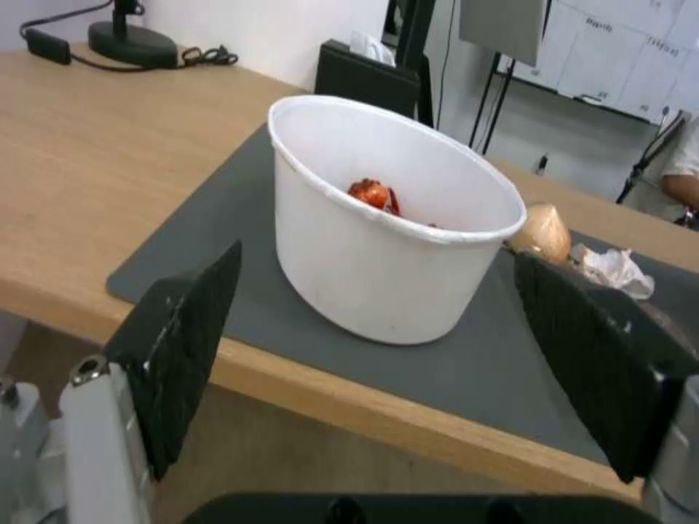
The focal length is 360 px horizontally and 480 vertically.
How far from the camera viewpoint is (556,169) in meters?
2.913

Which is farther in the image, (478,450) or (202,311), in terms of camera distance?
(478,450)

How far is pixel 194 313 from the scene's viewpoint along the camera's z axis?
0.316 feet

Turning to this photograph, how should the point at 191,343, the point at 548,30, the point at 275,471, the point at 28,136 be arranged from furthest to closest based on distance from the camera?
1. the point at 548,30
2. the point at 275,471
3. the point at 28,136
4. the point at 191,343

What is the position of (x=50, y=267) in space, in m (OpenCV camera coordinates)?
(-0.229, 0.003, 0.269)

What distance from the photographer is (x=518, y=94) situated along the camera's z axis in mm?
2733

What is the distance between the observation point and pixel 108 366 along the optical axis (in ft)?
0.248

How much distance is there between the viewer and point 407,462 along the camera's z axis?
3.875 ft

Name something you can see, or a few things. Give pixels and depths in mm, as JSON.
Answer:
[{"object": "bowl", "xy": [386, 217], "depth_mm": 230}]

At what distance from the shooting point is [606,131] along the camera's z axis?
2756 millimetres

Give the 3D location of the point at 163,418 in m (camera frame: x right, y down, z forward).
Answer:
(-0.044, 0.028, 0.083)

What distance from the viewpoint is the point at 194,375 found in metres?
0.097

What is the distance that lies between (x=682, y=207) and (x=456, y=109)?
1540 millimetres

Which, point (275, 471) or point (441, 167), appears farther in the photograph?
point (275, 471)

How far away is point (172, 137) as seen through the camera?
46.8 cm

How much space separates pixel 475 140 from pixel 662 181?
4.350 feet

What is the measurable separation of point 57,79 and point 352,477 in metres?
1.029

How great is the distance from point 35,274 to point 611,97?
3.250 metres
